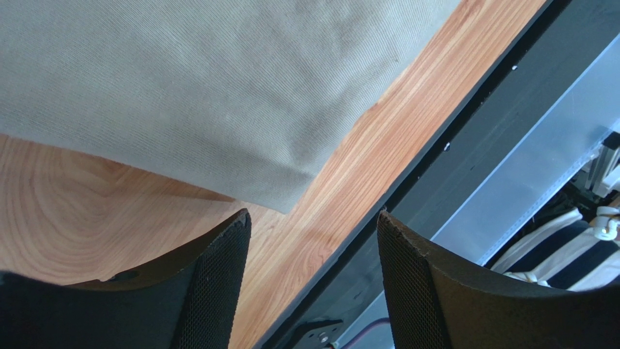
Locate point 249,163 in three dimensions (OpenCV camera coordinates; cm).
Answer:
(-2.9, -0.6, 14.0)

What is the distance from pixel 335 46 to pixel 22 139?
106 mm

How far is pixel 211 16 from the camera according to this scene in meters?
0.097

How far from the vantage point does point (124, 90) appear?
0.315 feet

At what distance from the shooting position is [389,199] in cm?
24.5

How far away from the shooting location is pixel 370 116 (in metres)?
0.170

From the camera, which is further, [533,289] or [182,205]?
[182,205]

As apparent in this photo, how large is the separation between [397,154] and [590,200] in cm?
108.4

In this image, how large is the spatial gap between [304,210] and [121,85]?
0.387 feet

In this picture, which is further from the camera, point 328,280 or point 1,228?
point 328,280

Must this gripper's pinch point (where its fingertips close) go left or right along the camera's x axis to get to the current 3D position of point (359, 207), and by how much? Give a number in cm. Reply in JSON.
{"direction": "right", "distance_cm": 3.3}

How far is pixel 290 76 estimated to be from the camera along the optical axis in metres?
0.122

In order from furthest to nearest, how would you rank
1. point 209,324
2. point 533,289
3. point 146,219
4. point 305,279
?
point 305,279 → point 146,219 → point 209,324 → point 533,289

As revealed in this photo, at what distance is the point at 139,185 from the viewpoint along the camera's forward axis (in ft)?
0.389

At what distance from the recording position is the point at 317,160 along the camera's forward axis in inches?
6.33

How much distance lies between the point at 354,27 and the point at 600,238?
1127 mm

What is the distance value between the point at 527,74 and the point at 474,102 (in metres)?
0.056

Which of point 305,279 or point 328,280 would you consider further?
point 328,280

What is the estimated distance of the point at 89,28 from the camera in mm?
82

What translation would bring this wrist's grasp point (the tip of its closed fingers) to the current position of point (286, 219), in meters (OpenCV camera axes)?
(-0.016, 0.006, 0.035)

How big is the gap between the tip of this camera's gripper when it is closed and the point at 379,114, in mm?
69

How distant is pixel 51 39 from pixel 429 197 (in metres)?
0.265

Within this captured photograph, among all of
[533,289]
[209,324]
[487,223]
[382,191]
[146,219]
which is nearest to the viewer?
[533,289]

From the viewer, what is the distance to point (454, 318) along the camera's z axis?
0.066m

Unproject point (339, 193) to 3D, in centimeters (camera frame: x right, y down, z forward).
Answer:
(1.6, 1.0, 19.9)

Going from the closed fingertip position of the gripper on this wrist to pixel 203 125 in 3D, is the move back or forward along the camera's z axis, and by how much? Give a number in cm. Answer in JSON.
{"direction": "back", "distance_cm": 3.1}

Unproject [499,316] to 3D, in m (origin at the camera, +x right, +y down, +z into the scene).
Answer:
(0.030, 0.022, 0.051)
